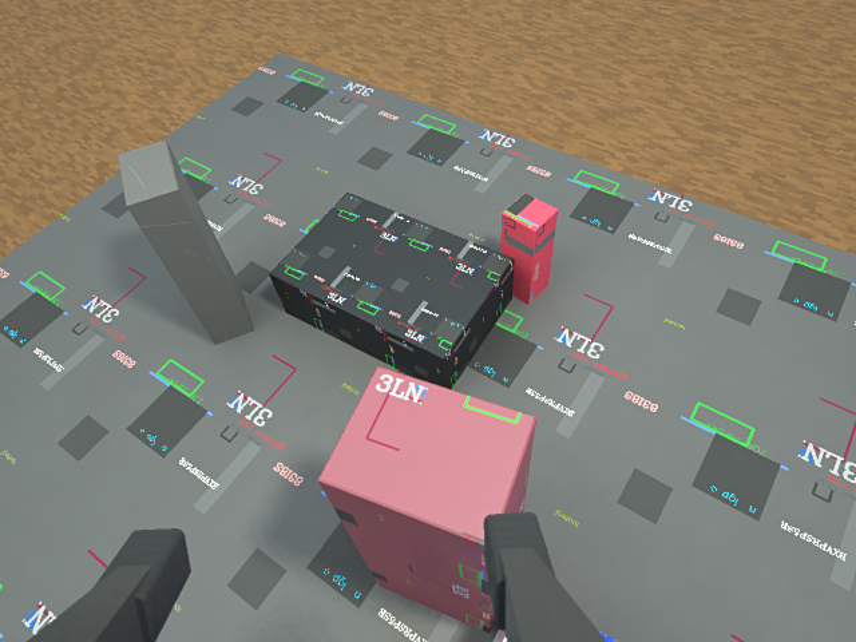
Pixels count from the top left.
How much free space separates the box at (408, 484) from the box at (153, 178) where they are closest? approximately 17.9 cm
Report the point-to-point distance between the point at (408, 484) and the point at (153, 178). approximately 24.5 cm
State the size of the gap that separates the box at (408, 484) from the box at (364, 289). approximately 7.6 cm
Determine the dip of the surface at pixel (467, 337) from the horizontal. approximately 89 deg
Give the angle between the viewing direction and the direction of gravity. approximately 36 deg
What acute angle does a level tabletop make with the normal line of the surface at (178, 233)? approximately 0 deg
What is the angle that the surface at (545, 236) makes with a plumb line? approximately 0 deg
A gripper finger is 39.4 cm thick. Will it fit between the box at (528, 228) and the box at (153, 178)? nope
